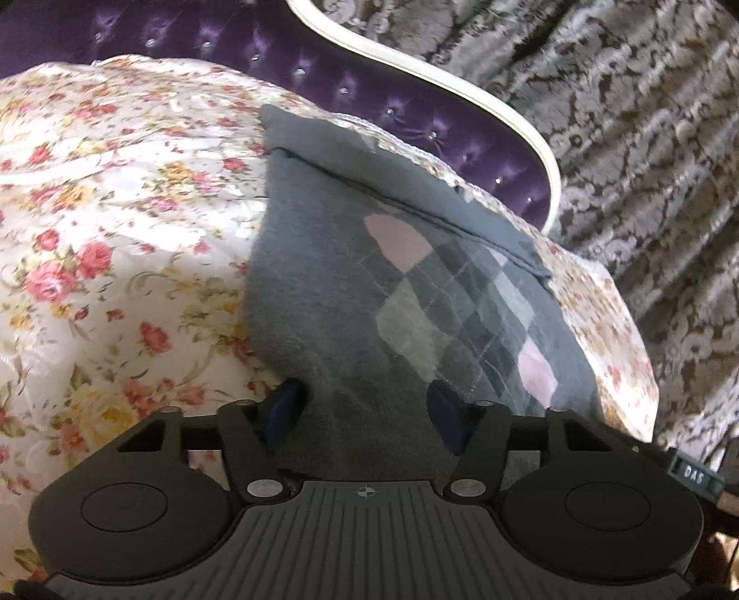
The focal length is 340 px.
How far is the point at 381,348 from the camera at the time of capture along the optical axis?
188 millimetres

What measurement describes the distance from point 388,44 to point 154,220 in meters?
0.615

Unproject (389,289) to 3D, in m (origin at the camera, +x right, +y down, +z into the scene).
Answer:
(0.016, -0.013, 0.227)

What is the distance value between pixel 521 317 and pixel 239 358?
251 mm

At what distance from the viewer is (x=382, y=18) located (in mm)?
508

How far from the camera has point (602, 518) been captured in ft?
0.140

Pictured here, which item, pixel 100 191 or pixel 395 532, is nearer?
pixel 395 532

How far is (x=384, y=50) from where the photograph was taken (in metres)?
0.517

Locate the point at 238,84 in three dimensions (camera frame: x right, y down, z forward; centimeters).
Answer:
(-18.5, -32.7, 40.0)

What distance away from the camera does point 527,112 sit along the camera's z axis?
0.612m

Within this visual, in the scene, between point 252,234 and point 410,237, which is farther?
point 410,237

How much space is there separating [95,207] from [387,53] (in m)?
0.594

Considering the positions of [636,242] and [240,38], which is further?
[636,242]

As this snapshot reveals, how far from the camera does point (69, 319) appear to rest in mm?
113

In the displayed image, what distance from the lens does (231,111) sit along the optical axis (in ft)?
1.105

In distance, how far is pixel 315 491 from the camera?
0.060m

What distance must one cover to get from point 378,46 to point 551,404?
647 mm

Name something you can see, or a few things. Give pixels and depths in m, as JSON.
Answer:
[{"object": "floral bedspread", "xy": [101, 221], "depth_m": 0.153}, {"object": "small grey knitted garment", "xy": [333, 295], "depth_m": 0.195}]
